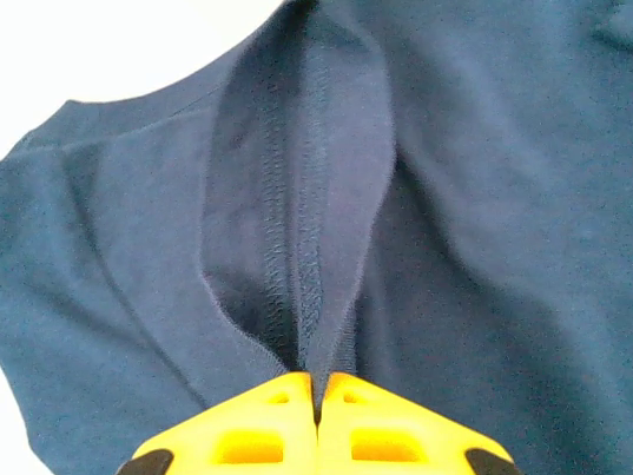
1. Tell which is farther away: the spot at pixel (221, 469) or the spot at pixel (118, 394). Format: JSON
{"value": "spot at pixel (118, 394)"}
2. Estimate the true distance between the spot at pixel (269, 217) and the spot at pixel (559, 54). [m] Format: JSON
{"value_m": 0.120}
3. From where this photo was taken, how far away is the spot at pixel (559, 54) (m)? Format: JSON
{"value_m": 0.165}
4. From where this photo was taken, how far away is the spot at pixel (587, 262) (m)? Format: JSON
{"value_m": 0.161}
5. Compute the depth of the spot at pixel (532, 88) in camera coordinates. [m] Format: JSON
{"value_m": 0.166}
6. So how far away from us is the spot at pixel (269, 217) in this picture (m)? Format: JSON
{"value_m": 0.152}
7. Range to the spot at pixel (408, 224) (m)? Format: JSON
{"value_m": 0.166}
